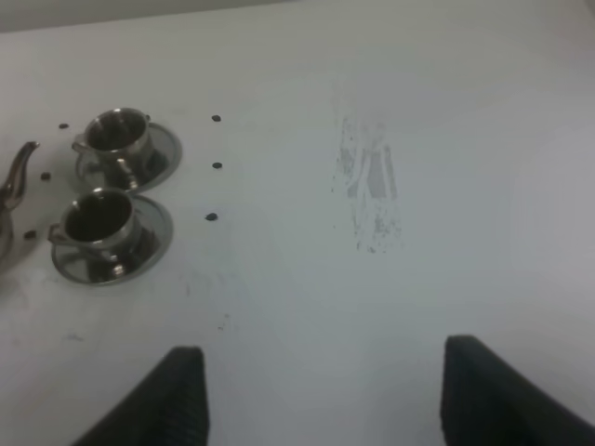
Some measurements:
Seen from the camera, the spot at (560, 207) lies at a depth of 456 millimetres.
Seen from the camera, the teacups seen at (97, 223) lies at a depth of 454 millimetres.
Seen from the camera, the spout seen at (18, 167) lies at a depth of 494 millimetres.
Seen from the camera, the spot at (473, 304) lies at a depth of 407 millimetres.
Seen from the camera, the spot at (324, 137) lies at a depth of 536 millimetres.
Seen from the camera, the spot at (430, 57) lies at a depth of 600 millimetres.
